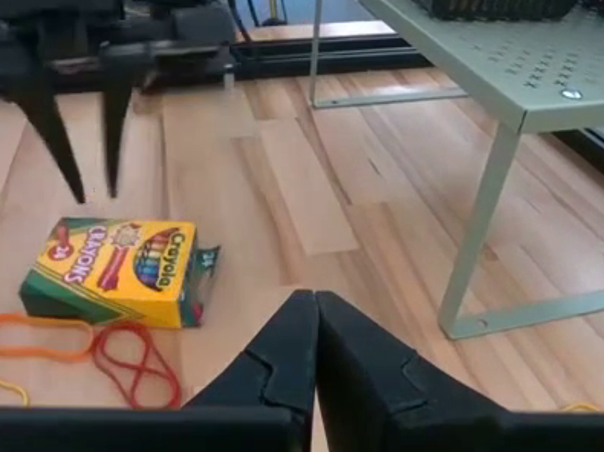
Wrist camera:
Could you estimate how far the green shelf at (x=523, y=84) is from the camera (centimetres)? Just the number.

23.7

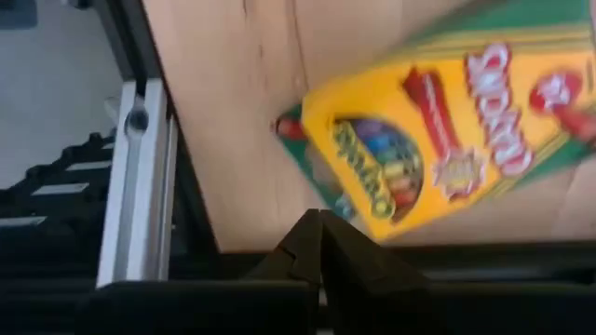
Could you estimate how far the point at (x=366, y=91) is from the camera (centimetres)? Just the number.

11.1

